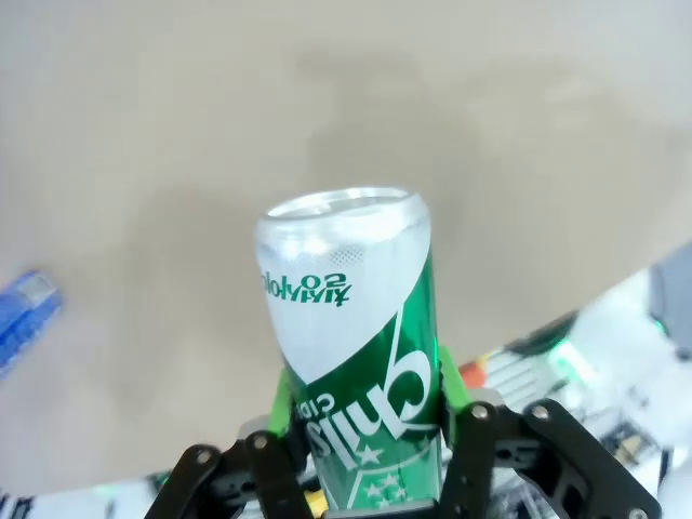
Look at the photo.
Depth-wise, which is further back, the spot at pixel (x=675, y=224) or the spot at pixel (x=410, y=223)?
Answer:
spot at pixel (x=675, y=224)
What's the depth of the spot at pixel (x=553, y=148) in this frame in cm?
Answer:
28.1
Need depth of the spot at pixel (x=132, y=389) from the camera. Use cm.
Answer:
32.2
